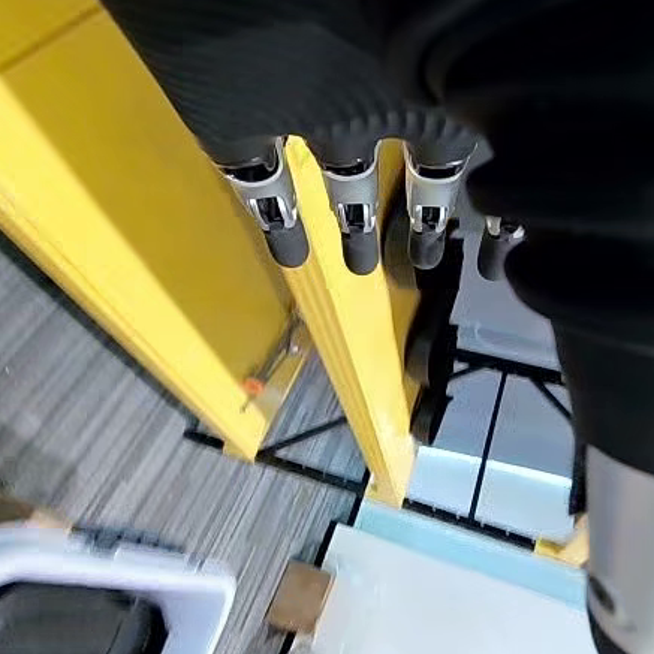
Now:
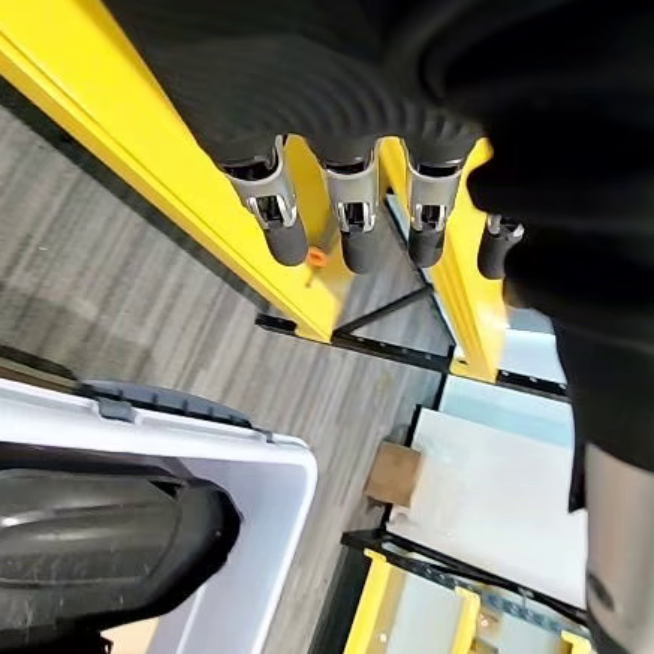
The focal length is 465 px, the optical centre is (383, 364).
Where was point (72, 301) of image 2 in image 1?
[20, 416]
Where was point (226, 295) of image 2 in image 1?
[161, 410]
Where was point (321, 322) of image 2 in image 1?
[247, 442]
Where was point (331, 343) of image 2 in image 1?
[254, 462]
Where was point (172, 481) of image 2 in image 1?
[124, 596]
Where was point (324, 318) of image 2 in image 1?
[251, 439]
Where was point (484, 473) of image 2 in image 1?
[389, 596]
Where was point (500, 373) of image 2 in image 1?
[405, 500]
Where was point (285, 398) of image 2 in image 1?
[200, 513]
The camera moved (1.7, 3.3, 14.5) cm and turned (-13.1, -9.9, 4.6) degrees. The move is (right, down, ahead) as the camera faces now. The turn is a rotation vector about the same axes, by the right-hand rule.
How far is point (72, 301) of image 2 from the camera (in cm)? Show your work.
Match in image 1: (20, 416)
Lens distortion: small
Without the rotation = (20, 416) rotated by (13.1, 9.9, -4.6) degrees = (137, 332)
Parallax in x = 137 − 72 = 65 px
Pixels from centre = 137 − 383 = -246 px
Depth = (focal length × move right − pixels from centre × move ahead) ÷ parallax = (465 × 1.7 − (-246) × 14.5) ÷ 65 = (790.5 − (-3567)) ÷ 65 = 4357.5 ÷ 65 = 67.0 cm
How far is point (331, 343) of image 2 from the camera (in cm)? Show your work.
Match in image 1: (254, 462)
Lens distortion: small
Without the rotation = (254, 462) rotated by (13.1, 9.9, -4.6) degrees = (343, 359)
Parallax in y = 359 − 343 = 16 px
Pixels from centre = 359 − 364 = -5 px
Depth = (focal length × move down − pixels from centre × move ahead) ÷ parallax = (465 × 3.3 − (-5) × 14.5) ÷ 16 = (1534.5 − (-72.5)) ÷ 16 = 1607 ÷ 16 = 100.4 cm
